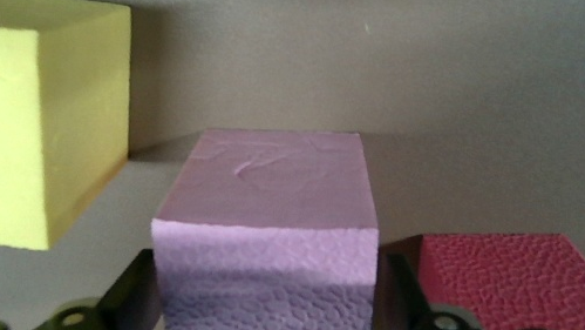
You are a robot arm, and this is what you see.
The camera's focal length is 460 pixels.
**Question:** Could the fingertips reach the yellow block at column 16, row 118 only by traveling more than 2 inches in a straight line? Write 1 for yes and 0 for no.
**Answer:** 1

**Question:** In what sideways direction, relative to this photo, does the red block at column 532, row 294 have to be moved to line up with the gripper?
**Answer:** left

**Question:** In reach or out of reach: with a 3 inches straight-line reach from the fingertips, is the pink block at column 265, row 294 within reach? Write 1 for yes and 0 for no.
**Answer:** 1

